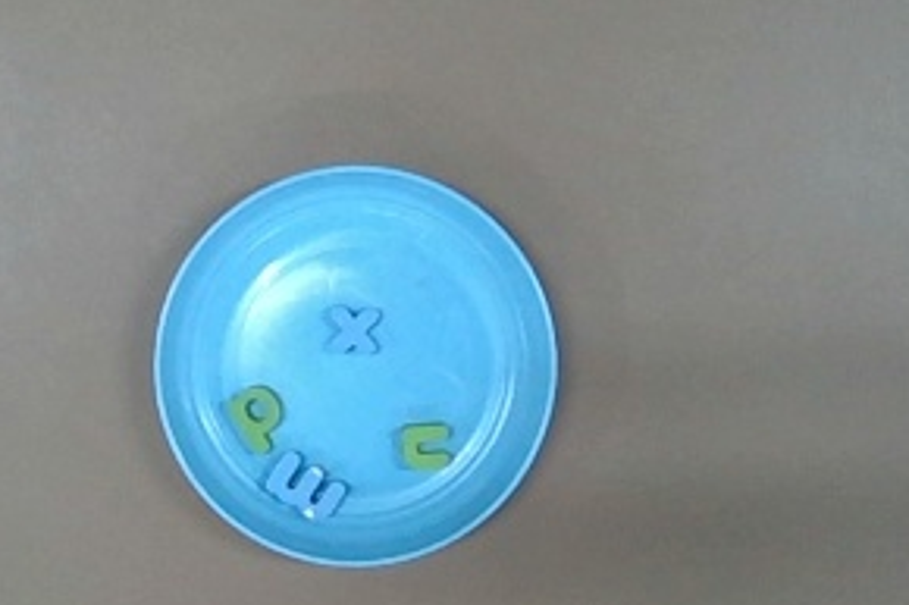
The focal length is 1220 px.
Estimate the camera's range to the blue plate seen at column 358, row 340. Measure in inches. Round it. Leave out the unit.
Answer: 25
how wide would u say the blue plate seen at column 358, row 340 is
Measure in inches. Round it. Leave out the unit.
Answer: 8
